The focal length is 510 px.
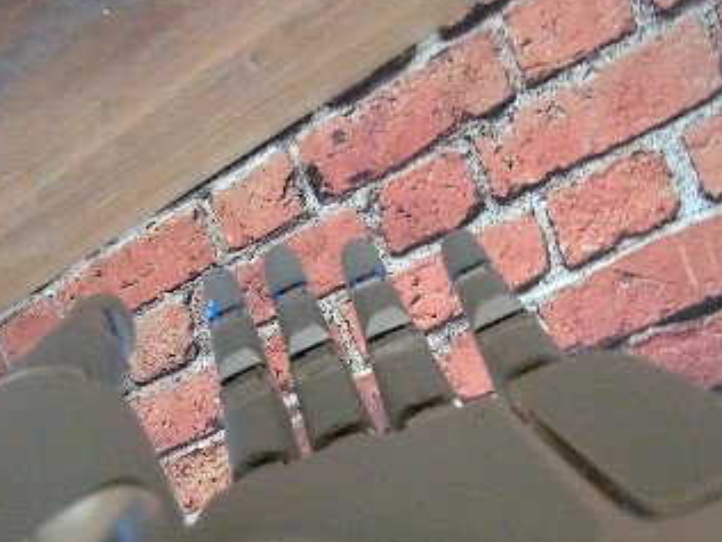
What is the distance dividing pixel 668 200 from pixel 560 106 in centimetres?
11.1

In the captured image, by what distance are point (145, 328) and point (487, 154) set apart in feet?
1.169

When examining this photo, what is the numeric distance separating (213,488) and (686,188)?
0.492m

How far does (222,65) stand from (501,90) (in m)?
0.248

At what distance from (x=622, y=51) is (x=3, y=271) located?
0.536 metres

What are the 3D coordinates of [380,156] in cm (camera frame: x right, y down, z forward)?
(1.3, -9.1, 46.6)

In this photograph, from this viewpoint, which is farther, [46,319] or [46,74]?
[46,319]

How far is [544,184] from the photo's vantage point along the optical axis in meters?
0.459

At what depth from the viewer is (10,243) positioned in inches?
14.34

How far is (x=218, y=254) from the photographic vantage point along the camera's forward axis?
1.579 feet

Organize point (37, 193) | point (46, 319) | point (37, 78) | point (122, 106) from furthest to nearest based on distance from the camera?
point (46, 319) > point (37, 193) > point (122, 106) > point (37, 78)

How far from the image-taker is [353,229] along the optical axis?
47.0 cm

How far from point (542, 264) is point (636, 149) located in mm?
107

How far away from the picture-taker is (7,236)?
1.151 ft

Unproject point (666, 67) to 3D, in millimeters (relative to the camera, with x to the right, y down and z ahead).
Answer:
(231, -142, 449)

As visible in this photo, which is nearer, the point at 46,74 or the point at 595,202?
the point at 46,74

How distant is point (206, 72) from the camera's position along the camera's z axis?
0.990ft

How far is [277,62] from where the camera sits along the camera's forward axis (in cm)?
34.2

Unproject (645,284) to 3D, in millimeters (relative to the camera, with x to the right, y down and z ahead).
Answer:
(231, 14, 460)

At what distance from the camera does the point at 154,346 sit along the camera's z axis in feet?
1.620

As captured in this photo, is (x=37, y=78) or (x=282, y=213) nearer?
(x=37, y=78)

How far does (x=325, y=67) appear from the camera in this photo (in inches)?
15.57

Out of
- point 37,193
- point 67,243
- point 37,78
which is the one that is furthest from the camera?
point 67,243
